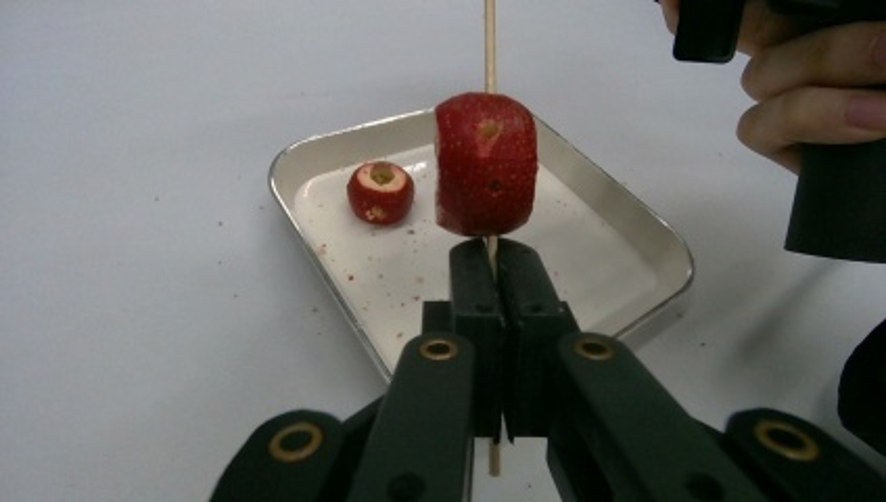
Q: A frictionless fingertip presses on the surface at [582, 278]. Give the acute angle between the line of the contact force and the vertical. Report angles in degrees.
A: 1
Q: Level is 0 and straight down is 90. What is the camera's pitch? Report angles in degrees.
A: 47
